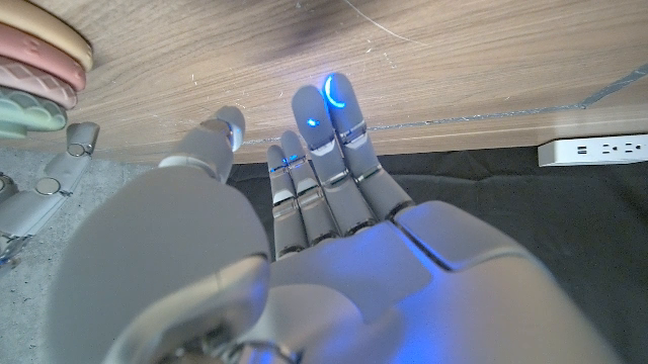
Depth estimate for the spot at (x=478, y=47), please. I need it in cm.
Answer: 18.8
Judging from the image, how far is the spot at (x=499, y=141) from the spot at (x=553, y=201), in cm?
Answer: 18.6
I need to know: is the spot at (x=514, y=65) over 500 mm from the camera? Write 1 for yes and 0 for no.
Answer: 0
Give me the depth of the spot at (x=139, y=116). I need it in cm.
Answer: 36.6
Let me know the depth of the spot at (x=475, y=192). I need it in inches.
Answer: 22.0
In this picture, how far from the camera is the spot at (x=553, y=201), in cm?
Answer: 50.5
